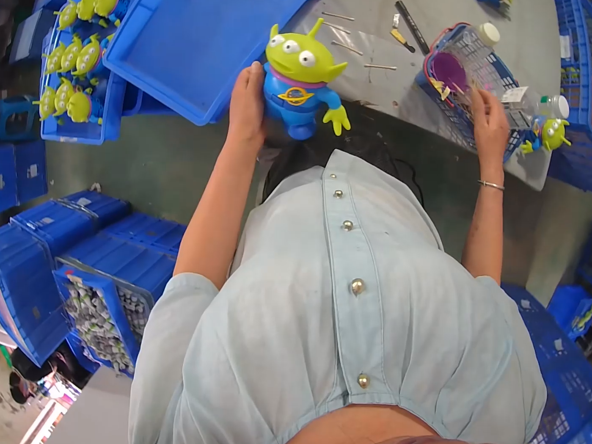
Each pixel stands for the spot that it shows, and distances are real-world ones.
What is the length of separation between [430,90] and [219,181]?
48.5 centimetres

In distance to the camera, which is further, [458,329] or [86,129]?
[86,129]

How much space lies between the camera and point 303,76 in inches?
10.65

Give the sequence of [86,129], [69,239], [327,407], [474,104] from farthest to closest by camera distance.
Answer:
[69,239] > [86,129] > [474,104] > [327,407]

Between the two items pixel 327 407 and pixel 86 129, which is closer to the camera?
pixel 327 407

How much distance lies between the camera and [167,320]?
231mm

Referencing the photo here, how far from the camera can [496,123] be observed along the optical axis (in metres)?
0.30

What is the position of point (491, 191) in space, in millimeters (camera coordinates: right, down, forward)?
(310, -48, 326)

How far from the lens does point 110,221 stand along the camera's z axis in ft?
3.96

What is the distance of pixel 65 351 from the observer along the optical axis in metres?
1.39

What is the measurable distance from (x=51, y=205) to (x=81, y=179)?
461 millimetres

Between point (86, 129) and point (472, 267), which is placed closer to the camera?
point (472, 267)

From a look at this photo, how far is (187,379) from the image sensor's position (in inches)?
5.91

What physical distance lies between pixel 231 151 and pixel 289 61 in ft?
0.46

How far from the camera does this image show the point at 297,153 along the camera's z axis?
0.40 metres

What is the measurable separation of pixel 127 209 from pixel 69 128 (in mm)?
847

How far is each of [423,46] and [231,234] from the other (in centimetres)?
56.5

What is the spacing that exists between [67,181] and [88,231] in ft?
2.90

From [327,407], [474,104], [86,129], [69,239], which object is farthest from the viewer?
[69,239]

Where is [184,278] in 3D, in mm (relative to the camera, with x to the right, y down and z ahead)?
(-140, 71, 302)

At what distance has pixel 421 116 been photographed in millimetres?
491

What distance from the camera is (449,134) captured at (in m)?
0.49

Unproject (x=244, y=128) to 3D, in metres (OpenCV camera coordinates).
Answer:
(-0.068, -0.123, 0.326)
